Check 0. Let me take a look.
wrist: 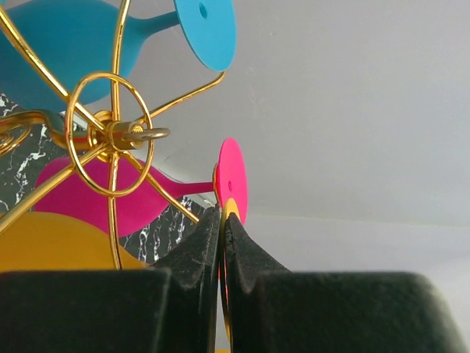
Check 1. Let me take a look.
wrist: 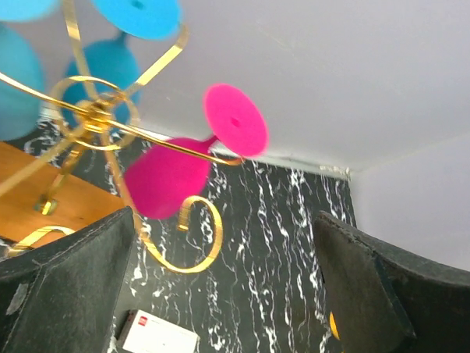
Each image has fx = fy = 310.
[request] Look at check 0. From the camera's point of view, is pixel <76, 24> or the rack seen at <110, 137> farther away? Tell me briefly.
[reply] Pixel <76, 24> is the more distant one.
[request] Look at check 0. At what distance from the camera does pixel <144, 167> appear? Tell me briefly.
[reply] Around 16cm.
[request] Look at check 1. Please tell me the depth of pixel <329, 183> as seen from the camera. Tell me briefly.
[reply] 92cm.
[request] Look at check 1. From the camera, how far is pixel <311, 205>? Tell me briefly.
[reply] 83cm.
